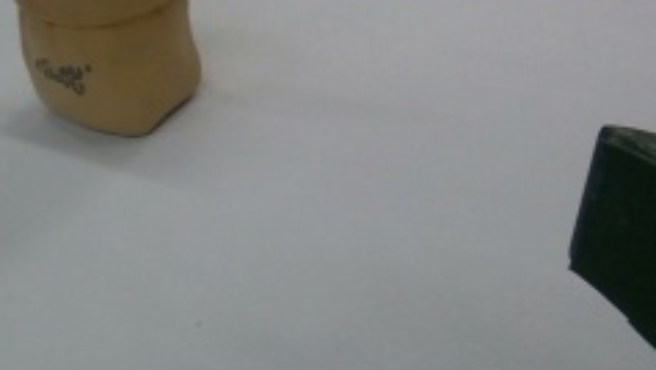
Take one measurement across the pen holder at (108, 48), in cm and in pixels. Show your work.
Physical span ≈ 7.8 cm
Edge pixels: (22, 46), (187, 18)
Apparent span = √((187 - 22)² + (46 - 18)²) = 167 px
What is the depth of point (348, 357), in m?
0.179
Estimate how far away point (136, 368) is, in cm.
18.4
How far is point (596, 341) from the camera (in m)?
0.172
